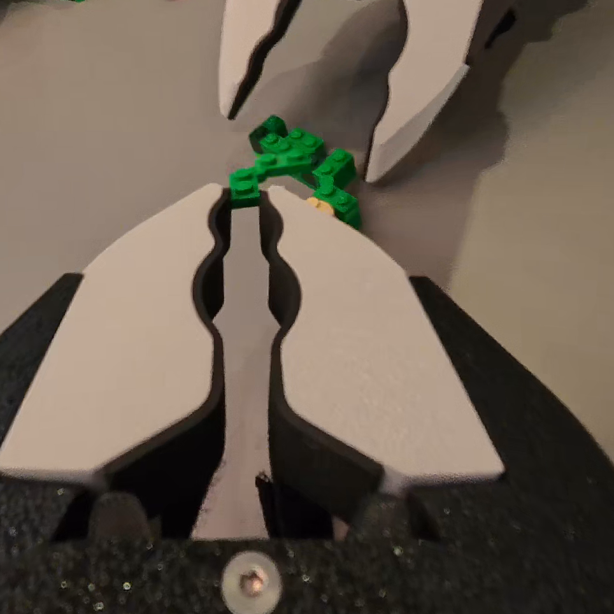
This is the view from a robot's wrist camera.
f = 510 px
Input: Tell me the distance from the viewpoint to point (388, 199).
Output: 21.1 centimeters
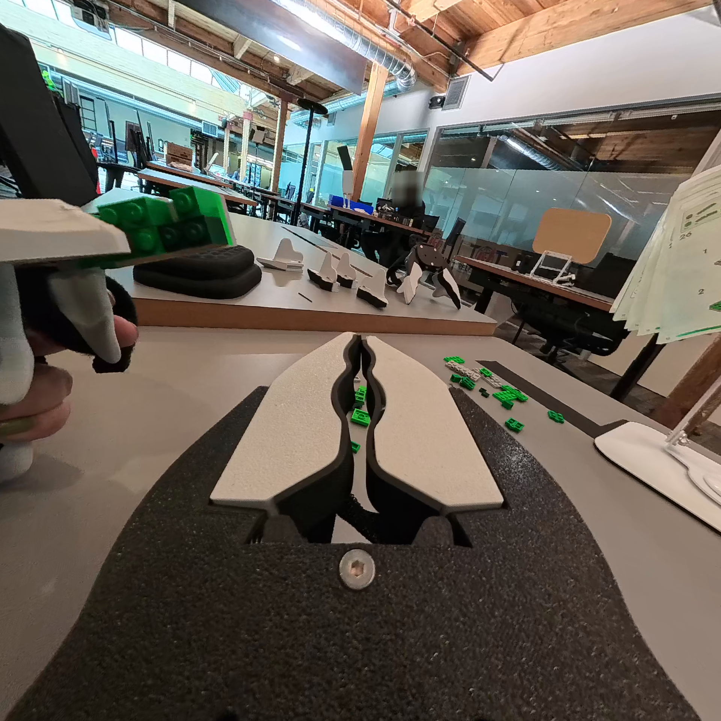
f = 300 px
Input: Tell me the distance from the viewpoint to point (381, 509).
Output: 7.5 centimeters
